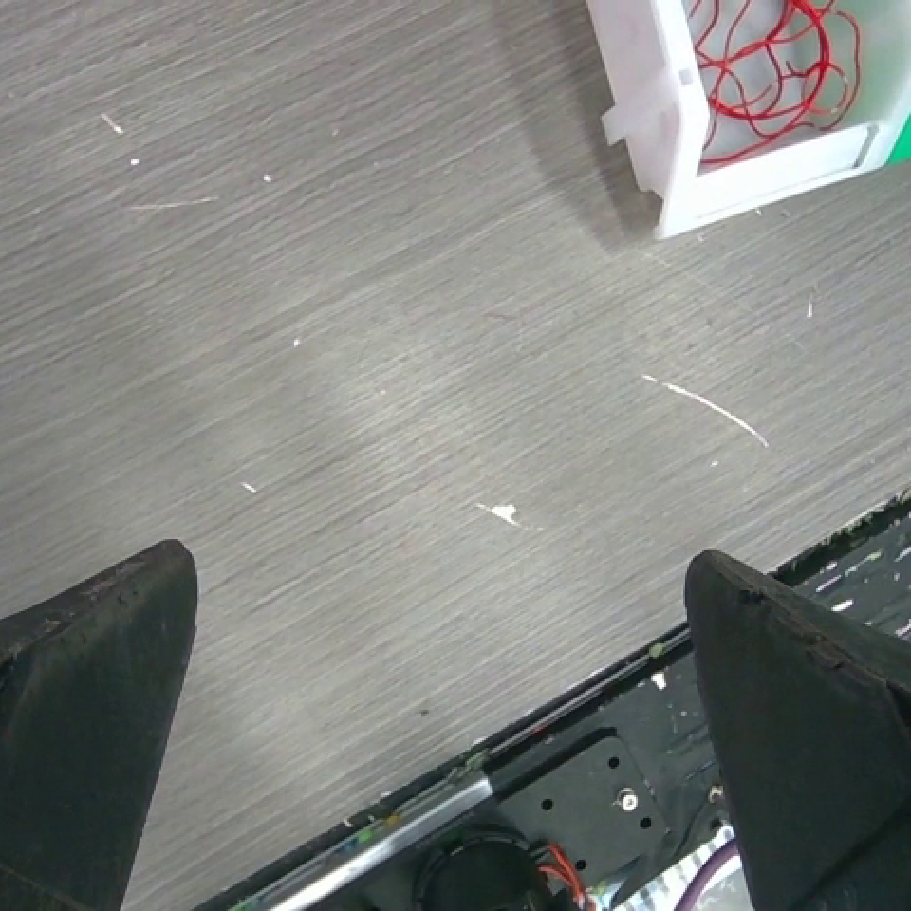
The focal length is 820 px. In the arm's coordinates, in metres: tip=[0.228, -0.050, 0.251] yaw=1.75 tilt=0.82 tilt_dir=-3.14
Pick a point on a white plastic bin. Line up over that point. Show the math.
White plastic bin: pixel (661, 114)
Where the gripper would land: (349, 463)
Error right in the image ~ 0.125 m
Error up in the image ~ 0.148 m
Image right, in the arm's axes = (cos(yaw), sin(yaw)) = (cos(1.75), sin(1.75)) = (-0.178, 0.984)
Image up, in the arm's axes = (-sin(yaw), cos(yaw)) = (-0.984, -0.178)
Move = error right * image right + error up * image up = 0.125 * (-0.178, 0.984) + 0.148 * (-0.984, -0.178) = (-0.168, 0.097) m
New position = tip + move = (0.228, -0.050) + (-0.168, 0.097) = (0.060, 0.047) m
Distance to move = sqrt((-0.168)**2 + 0.097**2) = 0.194 m
Lined up already (within 0.02 m)? 0.194 >= 0.02, so no
